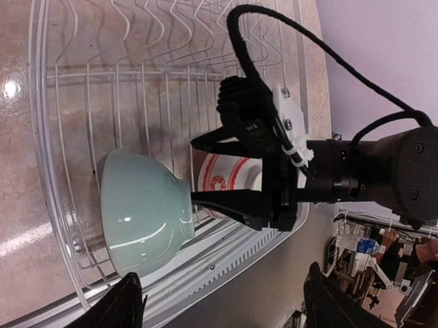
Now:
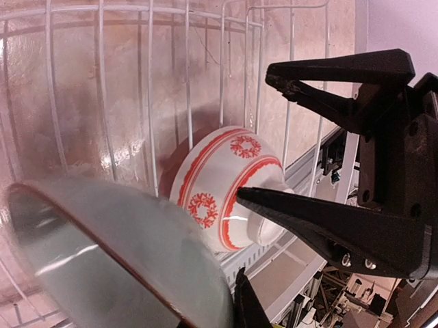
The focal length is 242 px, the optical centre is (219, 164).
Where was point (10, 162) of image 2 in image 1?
[96, 151]
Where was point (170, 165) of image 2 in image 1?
[187, 167]
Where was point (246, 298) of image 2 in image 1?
on the gripper
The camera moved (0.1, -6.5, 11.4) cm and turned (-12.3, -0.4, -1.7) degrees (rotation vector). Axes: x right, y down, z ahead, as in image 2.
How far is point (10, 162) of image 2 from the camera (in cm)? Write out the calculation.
Same point in image 1: (96, 151)
Lens distortion: too large to triangulate
Estimated depth ≈ 10.8 cm
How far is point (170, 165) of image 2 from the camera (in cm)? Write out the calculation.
Same point in image 1: (187, 167)
Lens distortion: small
Without the rotation = (187, 167) rotated by (12.3, 0.4, 1.7) degrees = (189, 113)
Parallax in y = 113 - 165 = -52 px
Pixels from centre = 113 - 164 = -51 px
Depth = (focal length × move down - pixels from centre × move ahead) / parallax = (242 × (-6.5) - (-51) × 11.4) / (-52) = (-1573 - (-581.4)) / (-52) = -991.6 / (-52) = 19.1 cm
